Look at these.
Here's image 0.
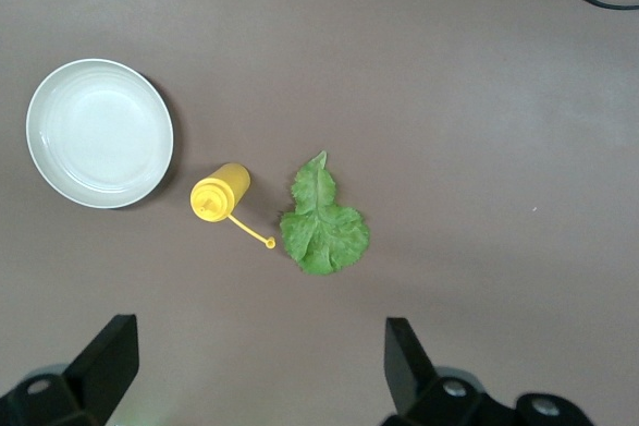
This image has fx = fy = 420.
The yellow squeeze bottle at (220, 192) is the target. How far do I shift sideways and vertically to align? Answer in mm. 62 mm to the left, 9 mm up
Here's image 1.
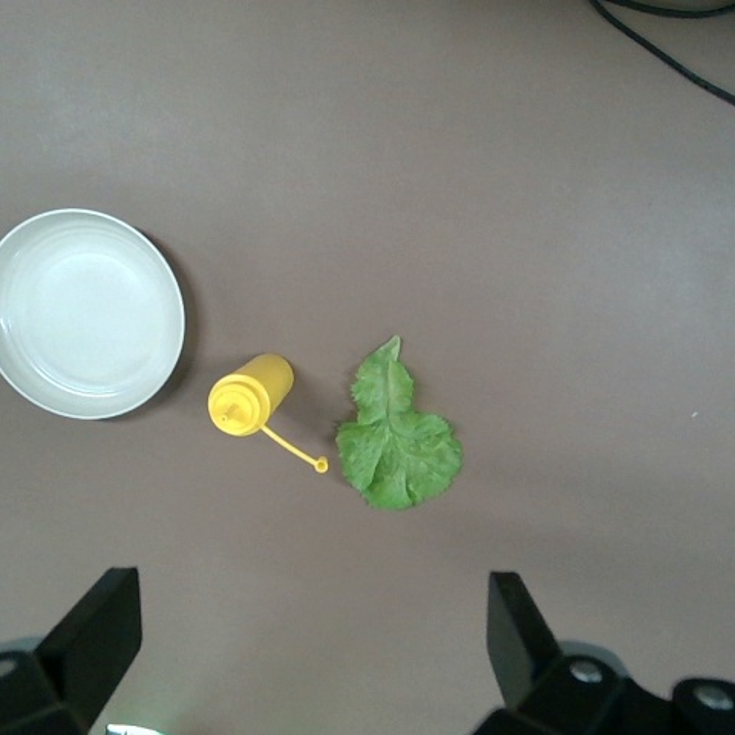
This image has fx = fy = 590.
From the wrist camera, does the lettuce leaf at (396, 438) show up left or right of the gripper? right
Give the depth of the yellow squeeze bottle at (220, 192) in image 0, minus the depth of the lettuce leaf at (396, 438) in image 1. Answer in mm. -140 mm
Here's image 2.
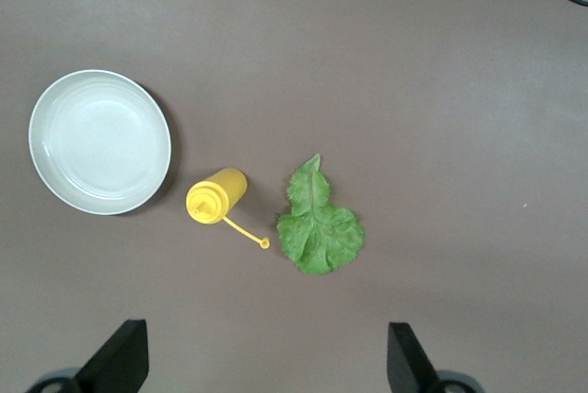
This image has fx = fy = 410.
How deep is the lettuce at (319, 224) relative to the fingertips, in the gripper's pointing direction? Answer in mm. around 407 mm
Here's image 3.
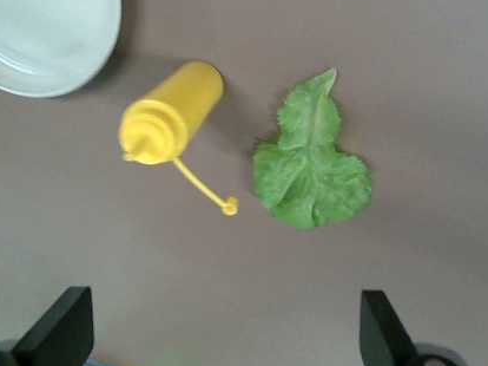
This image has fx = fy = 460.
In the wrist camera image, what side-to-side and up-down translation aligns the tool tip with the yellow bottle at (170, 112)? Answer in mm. 51 mm to the left, 57 mm up
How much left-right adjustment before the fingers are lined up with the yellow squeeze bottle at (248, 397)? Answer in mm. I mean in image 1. 67 mm to the left
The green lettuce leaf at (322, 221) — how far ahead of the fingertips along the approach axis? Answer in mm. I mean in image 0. around 406 mm
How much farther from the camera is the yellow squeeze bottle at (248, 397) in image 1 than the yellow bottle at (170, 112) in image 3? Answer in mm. 118 mm
